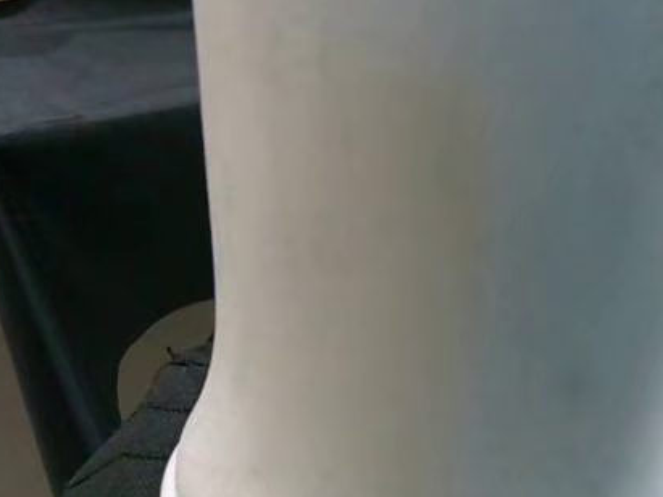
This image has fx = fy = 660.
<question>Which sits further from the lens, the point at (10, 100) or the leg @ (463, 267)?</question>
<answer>The point at (10, 100).</answer>
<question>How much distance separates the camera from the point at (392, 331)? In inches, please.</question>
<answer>About 2.1 in.</answer>
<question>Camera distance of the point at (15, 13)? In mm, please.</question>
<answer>About 291 mm.</answer>
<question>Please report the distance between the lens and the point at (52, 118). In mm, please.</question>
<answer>About 244 mm.</answer>
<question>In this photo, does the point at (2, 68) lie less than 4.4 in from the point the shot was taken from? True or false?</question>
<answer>False.</answer>
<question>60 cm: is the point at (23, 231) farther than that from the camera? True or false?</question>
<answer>False.</answer>
